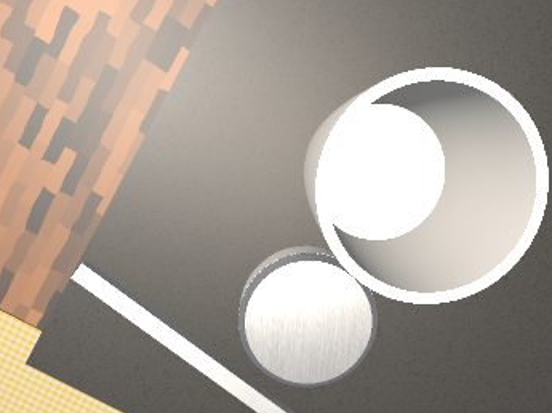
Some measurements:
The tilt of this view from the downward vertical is 6°.
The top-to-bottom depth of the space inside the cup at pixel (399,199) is 12.7 cm.
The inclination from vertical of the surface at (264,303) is 90°.
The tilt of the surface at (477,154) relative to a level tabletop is 89°.
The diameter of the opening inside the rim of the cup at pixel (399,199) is 8.9 cm.
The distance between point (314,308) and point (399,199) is 8.8 cm.
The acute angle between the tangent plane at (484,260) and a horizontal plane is 90°.
